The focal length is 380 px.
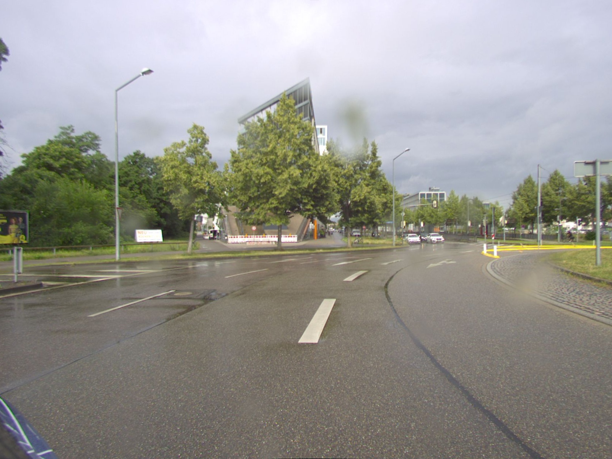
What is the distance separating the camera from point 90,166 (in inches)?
2094

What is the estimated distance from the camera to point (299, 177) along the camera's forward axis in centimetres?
3226

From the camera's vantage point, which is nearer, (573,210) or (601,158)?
(601,158)

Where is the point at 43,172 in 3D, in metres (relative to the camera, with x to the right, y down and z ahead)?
(-29.80, -6.35, 44.31)

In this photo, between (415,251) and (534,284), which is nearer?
(534,284)

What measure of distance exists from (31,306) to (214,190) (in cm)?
1826

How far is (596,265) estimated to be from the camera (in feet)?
35.9

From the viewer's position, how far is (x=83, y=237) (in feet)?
115

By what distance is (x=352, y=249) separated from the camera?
1373 inches

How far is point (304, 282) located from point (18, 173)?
4751 centimetres

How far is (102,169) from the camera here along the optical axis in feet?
183

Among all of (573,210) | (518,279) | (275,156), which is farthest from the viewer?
(573,210)

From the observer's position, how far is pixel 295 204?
31670 mm

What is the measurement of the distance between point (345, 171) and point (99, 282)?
26.3 metres

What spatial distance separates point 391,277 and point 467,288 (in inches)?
121

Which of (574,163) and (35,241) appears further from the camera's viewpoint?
(35,241)

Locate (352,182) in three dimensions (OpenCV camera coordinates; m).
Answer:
(4.52, -4.40, 36.78)

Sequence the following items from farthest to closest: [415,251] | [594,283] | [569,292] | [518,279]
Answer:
[415,251] > [518,279] > [594,283] > [569,292]

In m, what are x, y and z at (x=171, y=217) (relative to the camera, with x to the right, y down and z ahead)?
(-26.91, -2.46, 77.52)

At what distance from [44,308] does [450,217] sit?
209 feet

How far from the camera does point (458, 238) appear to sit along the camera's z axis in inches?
2404

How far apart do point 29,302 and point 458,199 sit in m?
64.6

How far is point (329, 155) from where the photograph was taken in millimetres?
38855
